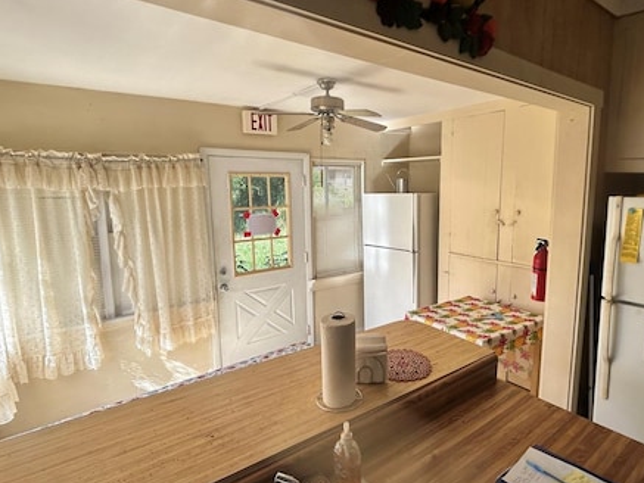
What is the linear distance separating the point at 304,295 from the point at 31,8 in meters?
2.75

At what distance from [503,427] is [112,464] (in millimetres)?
1030

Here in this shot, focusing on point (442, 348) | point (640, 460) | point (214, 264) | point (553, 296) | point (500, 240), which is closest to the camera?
point (640, 460)

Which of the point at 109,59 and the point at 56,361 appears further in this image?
the point at 56,361

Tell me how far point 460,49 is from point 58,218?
104 inches

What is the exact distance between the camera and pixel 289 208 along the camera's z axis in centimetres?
356

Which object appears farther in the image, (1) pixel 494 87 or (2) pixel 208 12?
(1) pixel 494 87

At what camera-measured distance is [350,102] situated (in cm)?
287

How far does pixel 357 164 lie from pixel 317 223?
2.34 feet

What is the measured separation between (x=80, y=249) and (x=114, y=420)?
6.43 feet

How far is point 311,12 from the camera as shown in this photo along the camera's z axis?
35.7 inches

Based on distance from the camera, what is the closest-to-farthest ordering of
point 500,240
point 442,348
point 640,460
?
point 640,460
point 442,348
point 500,240

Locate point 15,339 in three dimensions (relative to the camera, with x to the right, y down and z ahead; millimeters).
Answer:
(-1827, 593, 2640)

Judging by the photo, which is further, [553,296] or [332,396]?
[553,296]

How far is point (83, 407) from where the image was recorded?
9.68 feet

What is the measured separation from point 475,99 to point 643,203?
1372 mm

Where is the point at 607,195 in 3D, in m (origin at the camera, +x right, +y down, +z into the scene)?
(1.61, -0.26, 1.95)

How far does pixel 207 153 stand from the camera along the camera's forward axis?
10.2 feet

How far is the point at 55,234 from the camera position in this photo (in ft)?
8.91

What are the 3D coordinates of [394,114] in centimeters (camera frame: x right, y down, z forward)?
(63, -109, 321)

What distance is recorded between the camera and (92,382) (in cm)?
295

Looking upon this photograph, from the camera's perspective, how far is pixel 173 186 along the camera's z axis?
2.96 meters

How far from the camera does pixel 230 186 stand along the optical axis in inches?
128
